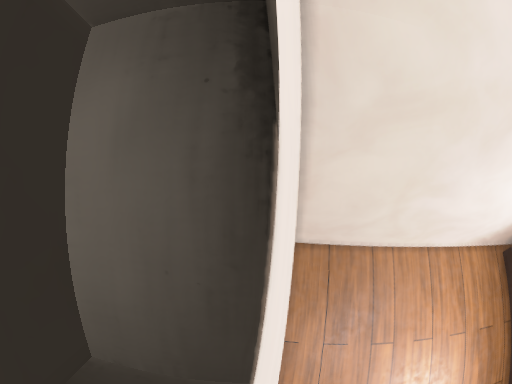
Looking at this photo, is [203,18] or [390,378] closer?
[203,18]

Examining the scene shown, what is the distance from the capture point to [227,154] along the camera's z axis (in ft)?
0.895

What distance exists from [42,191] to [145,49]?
0.297 ft

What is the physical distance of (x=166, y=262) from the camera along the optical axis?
15.0 cm

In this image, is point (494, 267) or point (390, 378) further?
point (494, 267)

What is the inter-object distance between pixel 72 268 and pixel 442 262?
180.4cm

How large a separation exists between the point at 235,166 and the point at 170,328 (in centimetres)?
21.0

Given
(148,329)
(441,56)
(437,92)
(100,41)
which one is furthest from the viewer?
(437,92)

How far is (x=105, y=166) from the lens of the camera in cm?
9.3

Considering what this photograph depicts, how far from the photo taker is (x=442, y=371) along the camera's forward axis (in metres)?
0.861

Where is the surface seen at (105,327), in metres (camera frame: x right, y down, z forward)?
(-0.072, 0.064, 0.088)

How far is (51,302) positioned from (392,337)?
5.048 feet

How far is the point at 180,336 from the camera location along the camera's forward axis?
16.6cm

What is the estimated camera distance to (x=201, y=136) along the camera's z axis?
19.7 cm

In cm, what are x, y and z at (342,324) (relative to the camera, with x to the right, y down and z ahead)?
(48.4, 74.2, 116.4)

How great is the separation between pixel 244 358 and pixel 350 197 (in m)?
0.749

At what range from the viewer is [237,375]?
15.19 inches

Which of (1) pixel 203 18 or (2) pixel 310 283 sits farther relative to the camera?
(2) pixel 310 283

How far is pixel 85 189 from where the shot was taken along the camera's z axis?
8.1cm

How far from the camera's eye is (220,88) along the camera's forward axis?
23.1 centimetres

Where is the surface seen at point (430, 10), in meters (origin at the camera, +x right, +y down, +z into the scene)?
(0.368, -0.383, 0.316)

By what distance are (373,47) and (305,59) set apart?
0.538 ft

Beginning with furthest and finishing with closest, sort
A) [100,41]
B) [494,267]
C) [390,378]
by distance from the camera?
[494,267], [390,378], [100,41]
